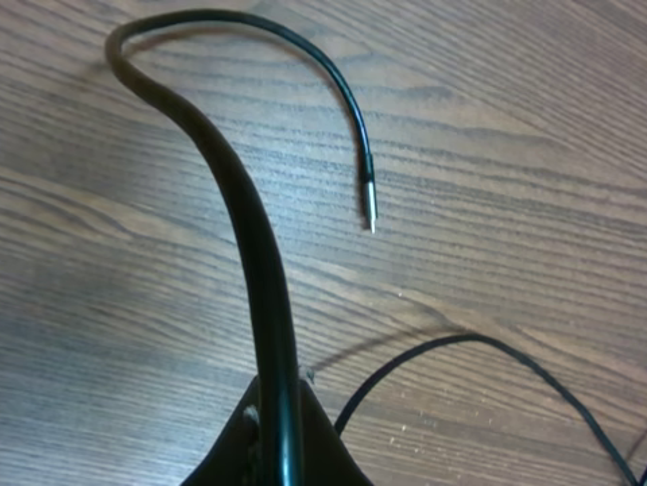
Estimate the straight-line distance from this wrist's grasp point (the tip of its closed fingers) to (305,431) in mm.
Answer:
28

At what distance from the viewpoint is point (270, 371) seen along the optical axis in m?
0.067

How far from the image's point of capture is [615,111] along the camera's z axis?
0.991ft

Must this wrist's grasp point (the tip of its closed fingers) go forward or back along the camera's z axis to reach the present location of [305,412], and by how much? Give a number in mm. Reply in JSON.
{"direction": "back", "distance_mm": 20}

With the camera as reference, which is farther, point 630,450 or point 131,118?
point 630,450

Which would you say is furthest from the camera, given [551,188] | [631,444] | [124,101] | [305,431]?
[631,444]

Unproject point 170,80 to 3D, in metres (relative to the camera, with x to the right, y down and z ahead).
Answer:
(-0.075, -0.080, 0.209)

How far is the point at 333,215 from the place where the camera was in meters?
0.246

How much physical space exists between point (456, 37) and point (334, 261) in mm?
146

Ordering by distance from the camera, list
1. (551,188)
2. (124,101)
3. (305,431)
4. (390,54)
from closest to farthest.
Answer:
(305,431) → (124,101) → (390,54) → (551,188)

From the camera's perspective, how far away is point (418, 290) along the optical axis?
0.270 meters

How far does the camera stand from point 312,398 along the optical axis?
8.1 centimetres

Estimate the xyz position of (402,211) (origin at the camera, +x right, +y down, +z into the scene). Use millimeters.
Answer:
(45, -18, 260)

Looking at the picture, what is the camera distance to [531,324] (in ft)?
0.990

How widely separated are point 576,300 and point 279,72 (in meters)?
0.247

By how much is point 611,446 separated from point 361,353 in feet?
0.729

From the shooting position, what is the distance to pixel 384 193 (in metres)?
0.255

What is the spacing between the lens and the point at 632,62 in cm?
30.1

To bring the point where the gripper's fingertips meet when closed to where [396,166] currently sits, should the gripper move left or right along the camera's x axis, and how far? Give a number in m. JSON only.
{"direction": "right", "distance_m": 0.051}

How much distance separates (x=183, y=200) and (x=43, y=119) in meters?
0.074

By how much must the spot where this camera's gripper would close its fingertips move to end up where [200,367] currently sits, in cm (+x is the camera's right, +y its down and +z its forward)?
(-5.8, 3.4, 13.8)

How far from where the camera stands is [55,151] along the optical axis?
19.6cm

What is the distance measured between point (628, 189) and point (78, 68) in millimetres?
346

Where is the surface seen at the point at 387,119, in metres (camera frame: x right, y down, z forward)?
(0.035, -0.069, 0.250)

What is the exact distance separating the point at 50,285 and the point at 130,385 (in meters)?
0.065

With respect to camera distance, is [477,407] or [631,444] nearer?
[477,407]

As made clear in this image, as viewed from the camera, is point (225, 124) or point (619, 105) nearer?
point (225, 124)
